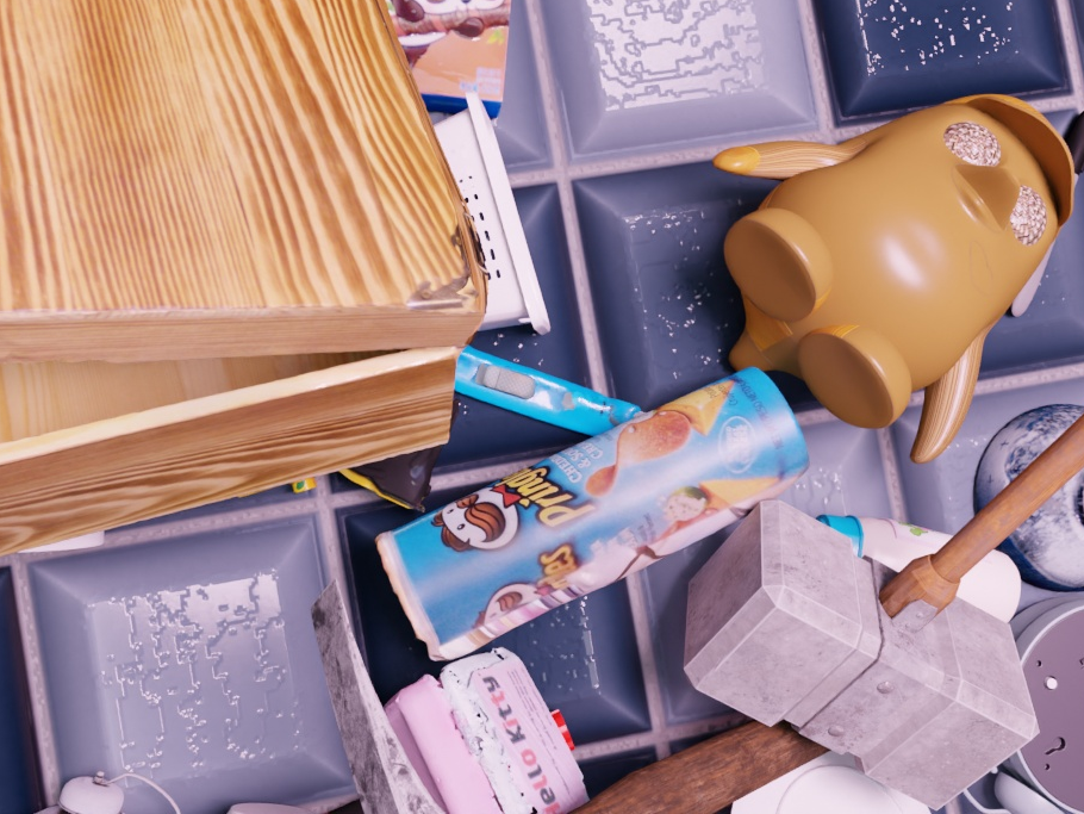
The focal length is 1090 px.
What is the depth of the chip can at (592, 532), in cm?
59.4
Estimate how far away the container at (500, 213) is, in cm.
59.9
